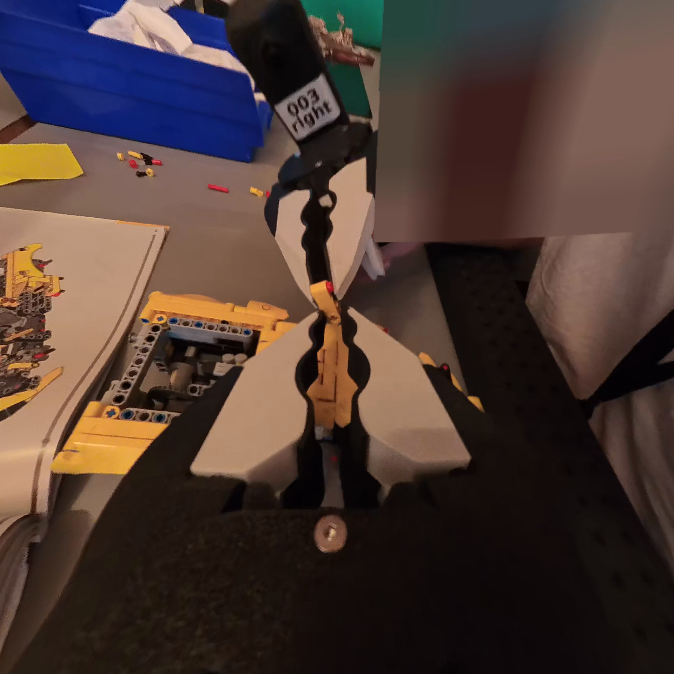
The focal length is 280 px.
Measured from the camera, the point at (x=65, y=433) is one hundred seventy-one millimetres away.
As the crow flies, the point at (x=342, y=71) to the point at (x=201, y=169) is six hundred seventy-three millimetres.
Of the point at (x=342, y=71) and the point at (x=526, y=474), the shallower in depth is the point at (x=526, y=474).
